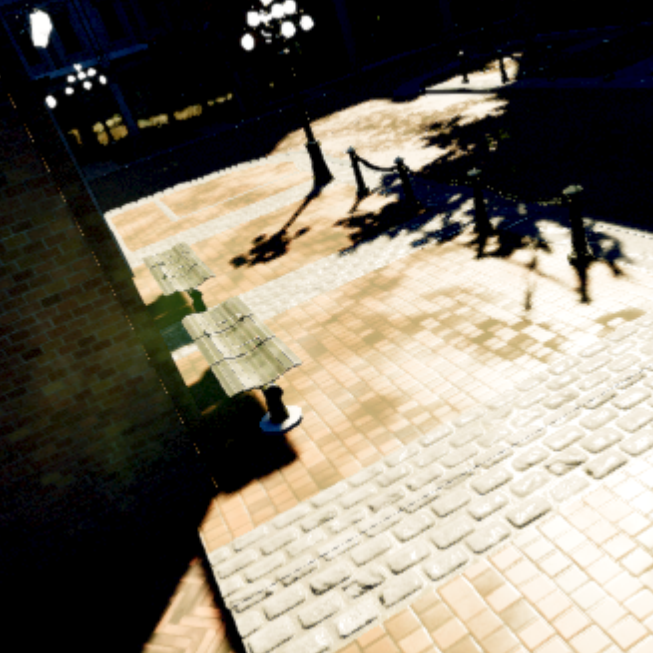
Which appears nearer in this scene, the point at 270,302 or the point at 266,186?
the point at 270,302

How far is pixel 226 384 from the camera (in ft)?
19.6

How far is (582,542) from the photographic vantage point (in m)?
3.85

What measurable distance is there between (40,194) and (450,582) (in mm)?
3629

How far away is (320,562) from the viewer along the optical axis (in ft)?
14.4

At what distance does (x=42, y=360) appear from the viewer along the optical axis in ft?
15.4

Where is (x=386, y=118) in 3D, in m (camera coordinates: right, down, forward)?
(1.86, -6.11, 19.54)

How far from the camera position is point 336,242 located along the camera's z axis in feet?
34.4

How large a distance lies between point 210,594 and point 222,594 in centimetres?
28

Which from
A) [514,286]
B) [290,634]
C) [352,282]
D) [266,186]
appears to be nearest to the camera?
[290,634]

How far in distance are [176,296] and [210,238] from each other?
279 cm

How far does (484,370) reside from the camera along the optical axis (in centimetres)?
590

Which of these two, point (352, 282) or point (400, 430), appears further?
point (352, 282)

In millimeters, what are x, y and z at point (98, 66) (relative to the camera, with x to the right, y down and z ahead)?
(-9028, -10324, 27635)

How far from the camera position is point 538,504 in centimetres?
421

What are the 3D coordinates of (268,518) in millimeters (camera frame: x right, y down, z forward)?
(-447, 1535, 5022)

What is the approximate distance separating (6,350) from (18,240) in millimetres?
765

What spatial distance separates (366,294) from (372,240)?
6.30 feet

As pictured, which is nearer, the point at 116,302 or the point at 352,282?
the point at 116,302

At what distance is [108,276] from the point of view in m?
4.90

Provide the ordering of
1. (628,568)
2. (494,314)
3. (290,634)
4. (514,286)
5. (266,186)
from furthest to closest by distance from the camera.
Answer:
(266,186)
(514,286)
(494,314)
(290,634)
(628,568)

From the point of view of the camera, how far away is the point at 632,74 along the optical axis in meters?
14.6

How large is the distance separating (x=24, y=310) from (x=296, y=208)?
8.92 meters
